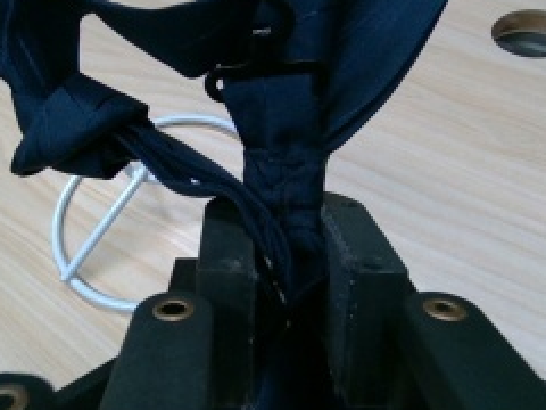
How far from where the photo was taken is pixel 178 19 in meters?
0.085

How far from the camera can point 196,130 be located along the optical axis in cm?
32.4

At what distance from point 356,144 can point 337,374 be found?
0.226 metres

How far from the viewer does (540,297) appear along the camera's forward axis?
23.0cm

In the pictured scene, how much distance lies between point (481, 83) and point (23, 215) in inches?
11.64

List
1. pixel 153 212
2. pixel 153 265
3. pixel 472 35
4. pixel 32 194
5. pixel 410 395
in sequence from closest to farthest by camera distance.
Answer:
pixel 410 395
pixel 153 265
pixel 153 212
pixel 32 194
pixel 472 35

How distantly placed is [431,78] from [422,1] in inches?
9.63

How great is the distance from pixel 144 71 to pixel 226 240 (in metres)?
0.317

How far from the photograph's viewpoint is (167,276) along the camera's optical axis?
26.3 centimetres

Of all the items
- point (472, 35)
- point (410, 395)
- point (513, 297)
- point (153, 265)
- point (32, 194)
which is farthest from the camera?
point (472, 35)

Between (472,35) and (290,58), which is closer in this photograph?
(290,58)

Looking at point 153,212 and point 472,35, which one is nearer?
point 153,212

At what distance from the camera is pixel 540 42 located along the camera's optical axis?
341 mm

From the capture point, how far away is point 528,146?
27.9cm

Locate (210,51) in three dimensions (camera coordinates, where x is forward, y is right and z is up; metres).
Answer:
(0.090, -0.012, 0.028)

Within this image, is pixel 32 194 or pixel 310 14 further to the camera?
pixel 32 194

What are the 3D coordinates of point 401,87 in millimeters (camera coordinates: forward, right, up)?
(318, 81, 74)

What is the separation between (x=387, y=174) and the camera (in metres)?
0.282

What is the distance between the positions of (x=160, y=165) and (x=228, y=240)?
0.023m

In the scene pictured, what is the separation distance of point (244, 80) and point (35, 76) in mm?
40

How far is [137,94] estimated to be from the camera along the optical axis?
1.166 ft

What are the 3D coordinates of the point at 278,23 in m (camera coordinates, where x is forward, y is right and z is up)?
(0.089, 0.001, 0.033)

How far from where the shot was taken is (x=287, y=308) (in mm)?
91
